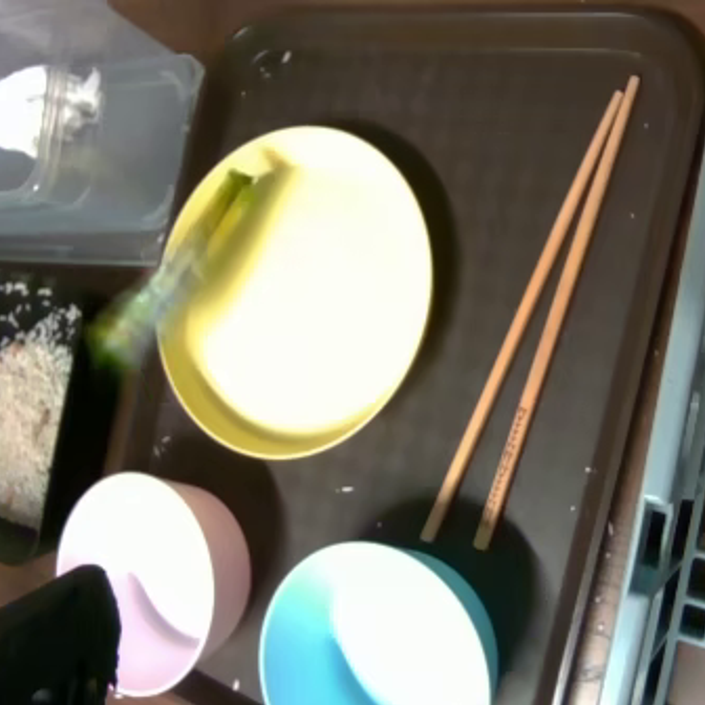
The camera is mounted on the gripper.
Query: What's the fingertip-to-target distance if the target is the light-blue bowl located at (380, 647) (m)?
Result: About 0.277 m.
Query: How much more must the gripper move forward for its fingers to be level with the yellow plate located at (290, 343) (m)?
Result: About 0.292 m.
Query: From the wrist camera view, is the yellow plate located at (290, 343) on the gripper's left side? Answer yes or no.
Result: Yes.
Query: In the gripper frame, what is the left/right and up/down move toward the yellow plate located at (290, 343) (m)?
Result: Left by 0.086 m, down by 0.075 m.
